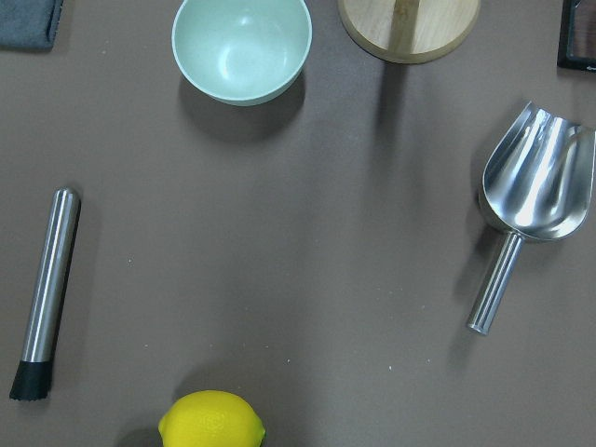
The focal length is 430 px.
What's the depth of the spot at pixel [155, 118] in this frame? The spot at pixel [155, 118] sits about 46.1 centimetres away.
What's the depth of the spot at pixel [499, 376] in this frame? The spot at pixel [499, 376] sits about 40.4 centimetres away.
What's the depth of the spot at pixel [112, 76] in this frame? The spot at pixel [112, 76] sits about 47.1 centimetres away.
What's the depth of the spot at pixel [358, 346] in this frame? The spot at pixel [358, 346] sits about 41.5 centimetres away.
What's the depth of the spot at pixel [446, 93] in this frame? The spot at pixel [446, 93] sits about 44.7 centimetres away.
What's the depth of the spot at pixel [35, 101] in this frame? The spot at pixel [35, 101] sits about 47.2 centimetres away.
